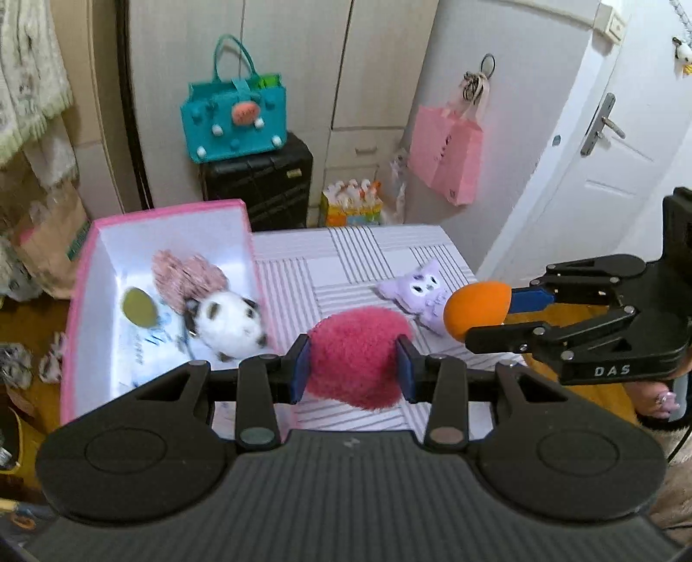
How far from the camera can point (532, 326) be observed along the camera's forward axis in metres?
0.163

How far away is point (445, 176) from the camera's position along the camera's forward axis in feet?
3.191

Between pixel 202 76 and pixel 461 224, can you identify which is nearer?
pixel 202 76

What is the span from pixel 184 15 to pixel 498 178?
3.383ft

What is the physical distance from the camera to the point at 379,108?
1.129 metres

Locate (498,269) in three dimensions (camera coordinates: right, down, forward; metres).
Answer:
(0.520, 0.004, 1.038)

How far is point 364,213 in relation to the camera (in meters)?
1.331

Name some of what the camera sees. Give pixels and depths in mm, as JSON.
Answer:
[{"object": "black suitcase", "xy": [264, 182], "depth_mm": 914}, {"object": "fluffy pink pompom", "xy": [357, 355], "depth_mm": 133}, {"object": "pink box", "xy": [82, 276], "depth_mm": 253}, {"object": "teal bag", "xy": [236, 120], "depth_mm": 734}, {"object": "olive ball", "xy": [139, 307], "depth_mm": 309}, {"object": "door", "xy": [605, 173], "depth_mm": 795}]

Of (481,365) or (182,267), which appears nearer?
(182,267)

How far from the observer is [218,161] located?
836 mm

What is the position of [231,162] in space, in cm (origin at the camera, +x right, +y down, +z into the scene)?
(-33.3, -30.0, 84.3)

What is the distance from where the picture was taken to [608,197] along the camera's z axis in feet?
2.937

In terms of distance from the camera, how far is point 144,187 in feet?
3.617

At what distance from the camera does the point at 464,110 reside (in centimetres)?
89.1

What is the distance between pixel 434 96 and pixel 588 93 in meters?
0.606

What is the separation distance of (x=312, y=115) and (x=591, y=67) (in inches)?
35.68

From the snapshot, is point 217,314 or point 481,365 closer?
point 217,314

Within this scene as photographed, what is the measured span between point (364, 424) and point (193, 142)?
0.803 meters
